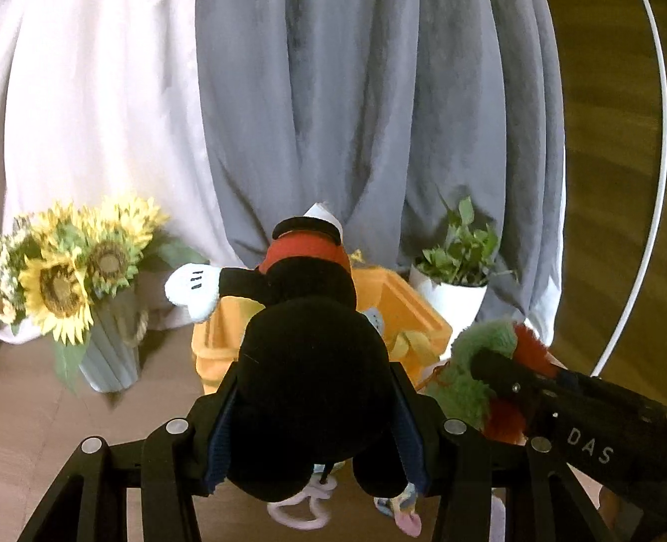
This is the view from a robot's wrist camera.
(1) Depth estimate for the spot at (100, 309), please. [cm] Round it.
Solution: 28cm
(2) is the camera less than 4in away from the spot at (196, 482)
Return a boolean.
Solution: true
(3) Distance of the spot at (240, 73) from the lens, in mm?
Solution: 371mm
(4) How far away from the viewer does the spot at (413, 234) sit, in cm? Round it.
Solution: 62cm
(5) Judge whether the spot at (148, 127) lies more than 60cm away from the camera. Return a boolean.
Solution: false
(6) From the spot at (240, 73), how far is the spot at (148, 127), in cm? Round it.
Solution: 16cm
